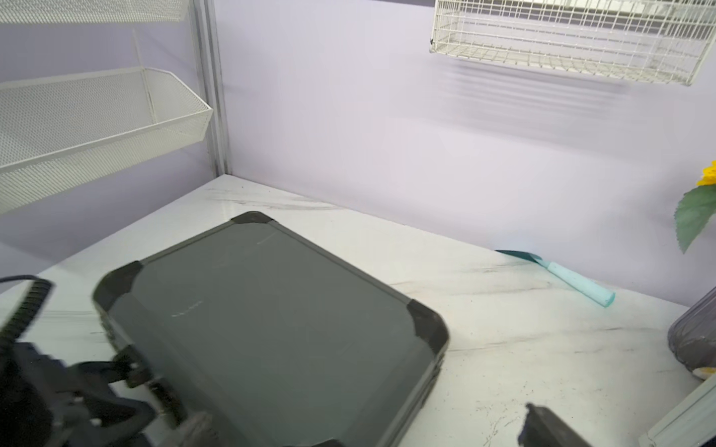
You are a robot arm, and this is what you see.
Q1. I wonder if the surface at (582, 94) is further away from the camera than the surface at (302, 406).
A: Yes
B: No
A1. A: Yes

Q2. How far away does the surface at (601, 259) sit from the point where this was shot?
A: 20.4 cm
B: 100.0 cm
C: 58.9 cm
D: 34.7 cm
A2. C: 58.9 cm

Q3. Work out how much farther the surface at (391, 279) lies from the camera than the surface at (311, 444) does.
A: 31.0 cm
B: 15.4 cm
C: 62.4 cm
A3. A: 31.0 cm

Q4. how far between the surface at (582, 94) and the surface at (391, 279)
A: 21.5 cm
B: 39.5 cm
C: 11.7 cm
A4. B: 39.5 cm

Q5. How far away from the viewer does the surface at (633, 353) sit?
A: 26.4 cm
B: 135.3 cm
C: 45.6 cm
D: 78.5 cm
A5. C: 45.6 cm

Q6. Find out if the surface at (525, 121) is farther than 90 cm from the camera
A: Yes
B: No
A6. B: No

